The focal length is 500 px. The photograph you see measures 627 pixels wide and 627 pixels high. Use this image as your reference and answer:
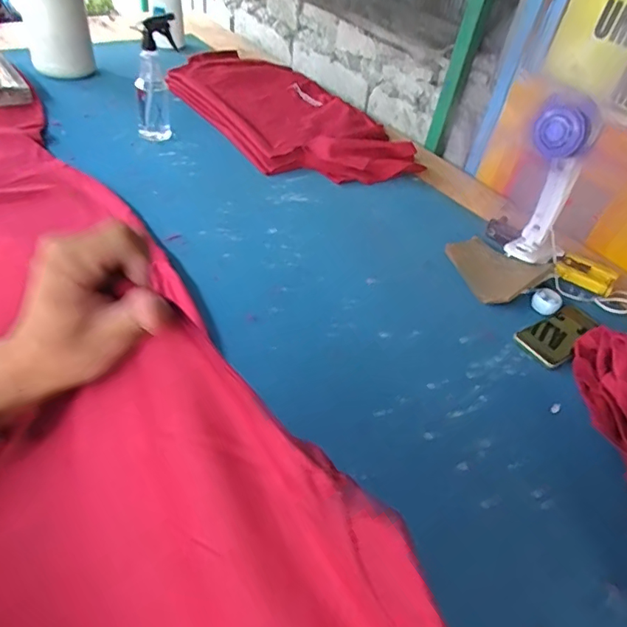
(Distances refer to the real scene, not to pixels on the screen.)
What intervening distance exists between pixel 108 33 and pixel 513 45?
1.309m

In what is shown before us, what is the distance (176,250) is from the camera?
85.5cm

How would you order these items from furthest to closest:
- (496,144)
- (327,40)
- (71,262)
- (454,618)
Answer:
1. (327,40)
2. (496,144)
3. (454,618)
4. (71,262)

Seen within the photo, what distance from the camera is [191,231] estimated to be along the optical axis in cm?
89.0

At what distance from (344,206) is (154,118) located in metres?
0.475

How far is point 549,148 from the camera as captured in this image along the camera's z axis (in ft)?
2.363

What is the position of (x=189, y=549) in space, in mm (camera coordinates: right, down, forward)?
(-54, 104, 221)

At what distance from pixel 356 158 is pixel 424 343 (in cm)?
51.7

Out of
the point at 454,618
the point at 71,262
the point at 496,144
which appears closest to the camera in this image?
the point at 71,262

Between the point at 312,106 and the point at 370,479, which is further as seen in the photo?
the point at 312,106

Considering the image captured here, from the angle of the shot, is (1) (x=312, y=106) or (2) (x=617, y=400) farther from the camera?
(1) (x=312, y=106)

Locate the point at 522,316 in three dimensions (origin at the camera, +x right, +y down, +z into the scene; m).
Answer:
(0.342, 0.004, 0.825)

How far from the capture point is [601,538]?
569 millimetres

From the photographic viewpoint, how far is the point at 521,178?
1109 mm

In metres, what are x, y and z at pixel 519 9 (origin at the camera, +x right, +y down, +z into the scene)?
(0.468, -0.689, 1.145)

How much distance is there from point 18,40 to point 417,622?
1782mm

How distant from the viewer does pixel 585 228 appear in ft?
3.642

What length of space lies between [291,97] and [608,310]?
2.967ft

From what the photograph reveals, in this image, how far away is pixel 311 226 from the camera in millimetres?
940

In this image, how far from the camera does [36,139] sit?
1.030 meters

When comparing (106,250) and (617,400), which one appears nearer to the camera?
(106,250)

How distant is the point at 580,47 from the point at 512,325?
620 mm

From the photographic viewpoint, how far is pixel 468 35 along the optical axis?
1176mm
